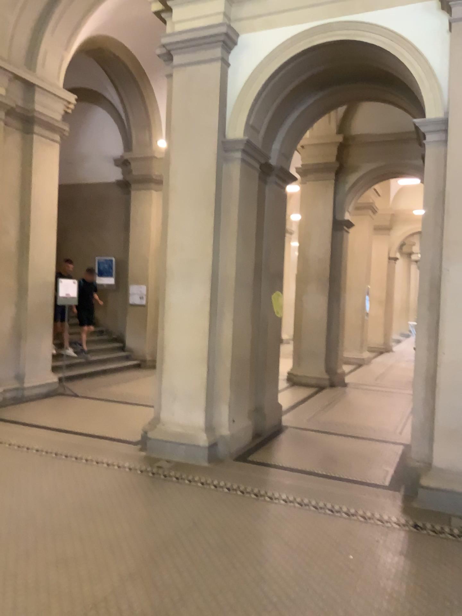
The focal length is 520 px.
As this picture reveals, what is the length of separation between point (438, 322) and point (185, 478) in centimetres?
254

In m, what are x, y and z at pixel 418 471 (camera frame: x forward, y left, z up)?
(4.32, -1.58, -1.43)

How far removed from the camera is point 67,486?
4.18 m

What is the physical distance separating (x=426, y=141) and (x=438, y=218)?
68 cm

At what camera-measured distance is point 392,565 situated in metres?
3.18

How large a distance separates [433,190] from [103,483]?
12.2ft

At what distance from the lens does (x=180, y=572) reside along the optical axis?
300 cm

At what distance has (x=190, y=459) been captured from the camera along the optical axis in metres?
4.87

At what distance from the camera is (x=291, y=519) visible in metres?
3.77

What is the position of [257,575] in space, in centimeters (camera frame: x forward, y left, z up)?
(302, -16, -160)

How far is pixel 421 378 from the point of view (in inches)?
176

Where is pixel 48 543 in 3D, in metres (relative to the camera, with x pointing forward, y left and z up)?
(3.26, 1.15, -1.53)

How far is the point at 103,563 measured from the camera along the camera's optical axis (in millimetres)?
3062

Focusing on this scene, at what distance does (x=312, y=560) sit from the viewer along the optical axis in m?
3.20

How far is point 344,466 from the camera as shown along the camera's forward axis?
16.1 ft
